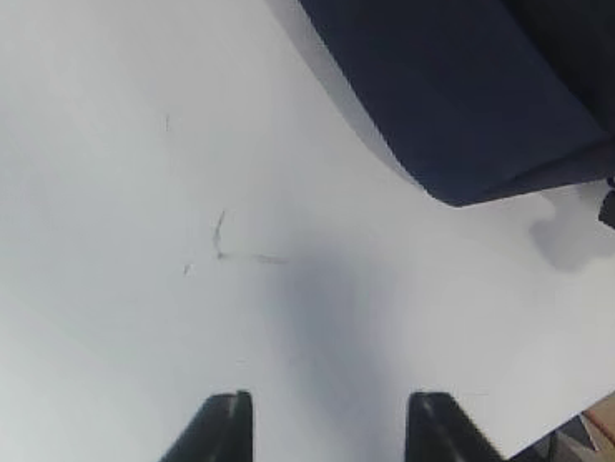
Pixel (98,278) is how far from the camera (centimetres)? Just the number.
35.1

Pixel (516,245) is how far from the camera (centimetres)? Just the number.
39.5

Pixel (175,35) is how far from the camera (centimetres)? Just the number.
36.2

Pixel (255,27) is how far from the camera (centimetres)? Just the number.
37.0

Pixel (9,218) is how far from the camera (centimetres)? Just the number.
34.4

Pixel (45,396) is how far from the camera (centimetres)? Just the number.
34.4

